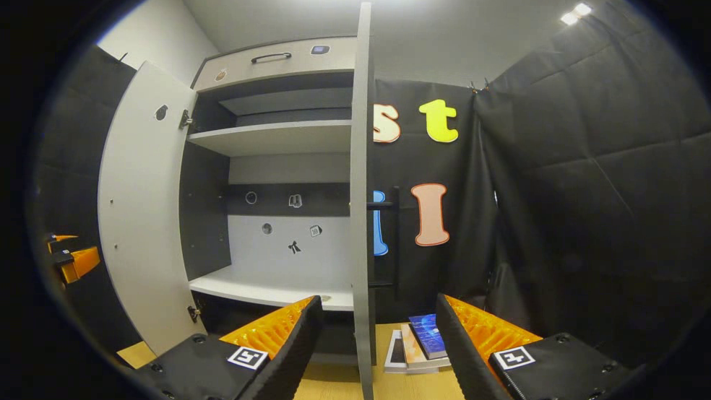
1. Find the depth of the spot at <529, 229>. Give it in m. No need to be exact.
0.60 m
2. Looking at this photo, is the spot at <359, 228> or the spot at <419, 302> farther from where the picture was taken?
The spot at <419, 302>
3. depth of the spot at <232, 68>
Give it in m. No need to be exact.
0.39 m
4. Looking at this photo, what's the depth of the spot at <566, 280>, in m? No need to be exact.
0.41 m
